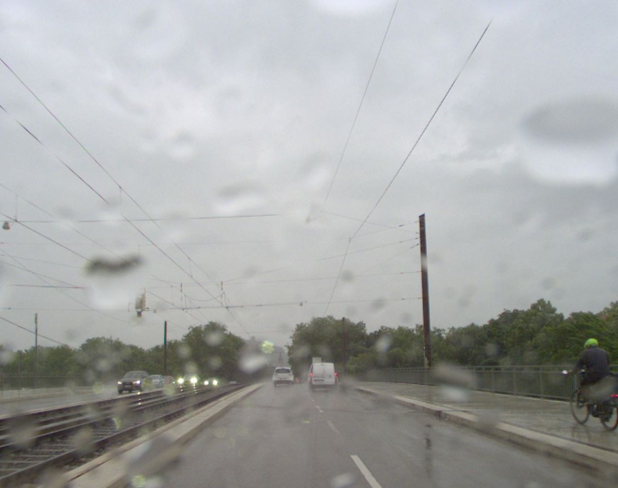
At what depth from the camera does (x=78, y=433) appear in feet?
40.2

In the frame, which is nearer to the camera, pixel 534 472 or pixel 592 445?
pixel 534 472

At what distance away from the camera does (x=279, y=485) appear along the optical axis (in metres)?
6.60

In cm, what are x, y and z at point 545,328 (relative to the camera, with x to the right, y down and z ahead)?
(3068, 1125, 7470)

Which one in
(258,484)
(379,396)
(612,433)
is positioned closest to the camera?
(258,484)

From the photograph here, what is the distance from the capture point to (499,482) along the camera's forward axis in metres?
6.82

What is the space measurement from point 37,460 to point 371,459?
557cm

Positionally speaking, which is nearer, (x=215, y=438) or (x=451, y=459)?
(x=451, y=459)

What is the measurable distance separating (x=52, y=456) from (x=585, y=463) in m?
8.54

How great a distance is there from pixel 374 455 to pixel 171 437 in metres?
3.87

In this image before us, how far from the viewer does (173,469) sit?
781 cm

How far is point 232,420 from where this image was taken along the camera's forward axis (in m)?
15.1

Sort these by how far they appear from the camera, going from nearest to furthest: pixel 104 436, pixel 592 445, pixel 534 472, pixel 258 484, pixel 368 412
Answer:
pixel 258 484 < pixel 534 472 < pixel 592 445 < pixel 104 436 < pixel 368 412

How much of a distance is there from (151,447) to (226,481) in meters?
2.62

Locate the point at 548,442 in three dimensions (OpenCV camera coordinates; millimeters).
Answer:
(4069, 3358, 9387)

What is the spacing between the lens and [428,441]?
10.9 meters

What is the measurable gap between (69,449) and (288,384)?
3730 centimetres

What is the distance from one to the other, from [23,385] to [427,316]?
30.9m

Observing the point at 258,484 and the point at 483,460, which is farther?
the point at 483,460

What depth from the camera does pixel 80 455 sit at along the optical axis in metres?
8.60

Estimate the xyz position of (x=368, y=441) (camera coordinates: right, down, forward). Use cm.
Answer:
(115, 381, 1060)

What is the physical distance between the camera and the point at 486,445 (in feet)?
33.2

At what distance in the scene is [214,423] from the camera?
14292 millimetres
